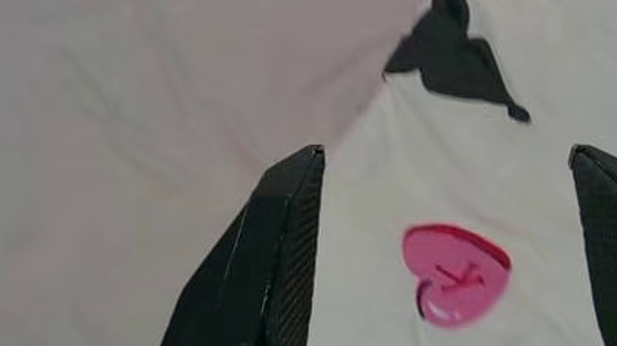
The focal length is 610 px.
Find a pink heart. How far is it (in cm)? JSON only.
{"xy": [454, 274], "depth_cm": 35.7}
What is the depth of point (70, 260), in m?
0.465
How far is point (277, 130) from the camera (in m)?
0.529
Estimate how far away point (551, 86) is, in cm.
45.5
